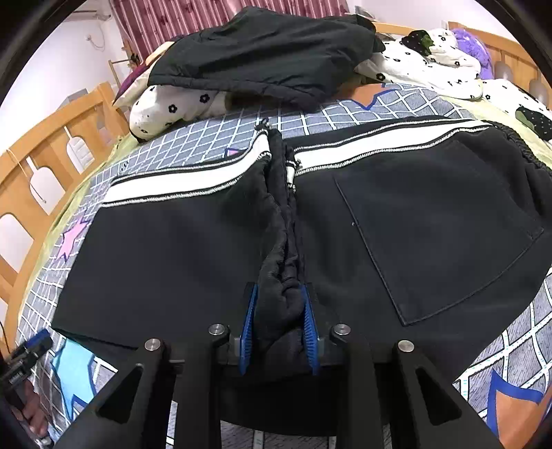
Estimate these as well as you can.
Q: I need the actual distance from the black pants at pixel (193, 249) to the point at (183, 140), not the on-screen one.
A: 36.4 cm.
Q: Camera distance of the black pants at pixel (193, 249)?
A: 15.8 cm.
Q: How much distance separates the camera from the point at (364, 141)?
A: 21.0 cm.
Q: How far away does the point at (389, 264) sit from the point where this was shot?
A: 12.6 cm.
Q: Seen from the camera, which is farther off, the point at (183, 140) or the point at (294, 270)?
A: The point at (183, 140).
